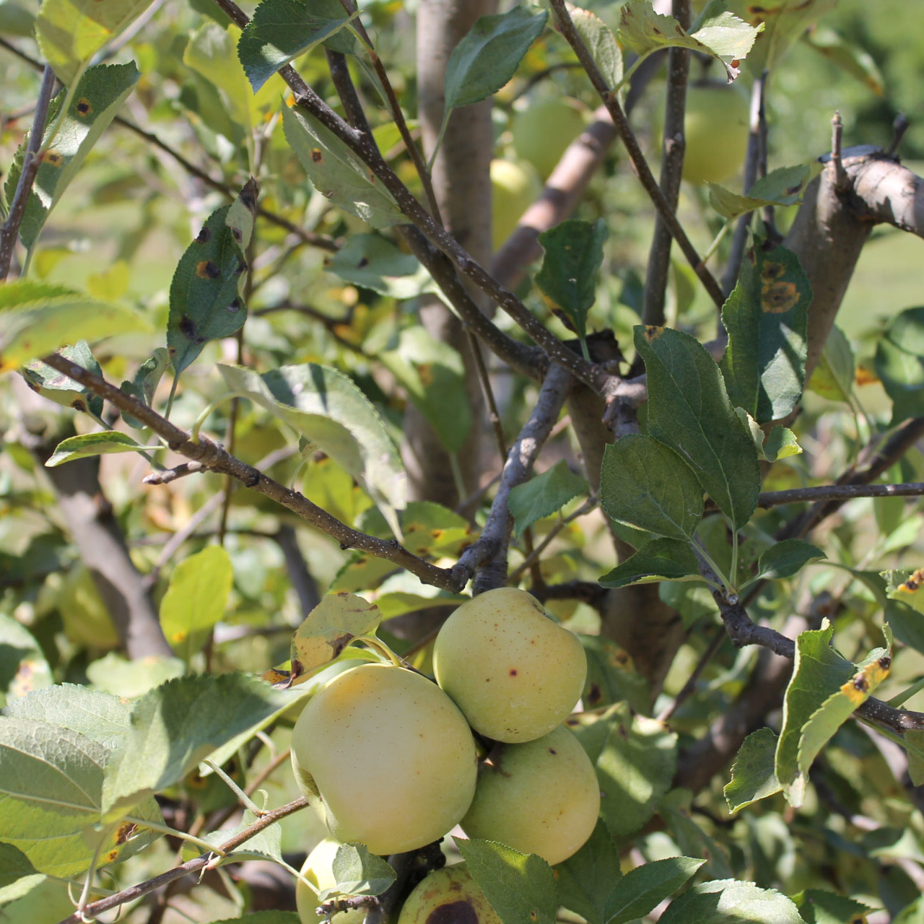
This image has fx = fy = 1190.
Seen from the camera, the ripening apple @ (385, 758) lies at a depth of 40 cm.
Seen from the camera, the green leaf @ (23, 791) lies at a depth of 39 cm.
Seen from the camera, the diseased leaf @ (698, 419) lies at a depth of 45 cm.
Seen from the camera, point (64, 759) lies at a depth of 39 cm.
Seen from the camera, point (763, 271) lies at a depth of 50 cm.
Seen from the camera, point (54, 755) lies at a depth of 39 cm.
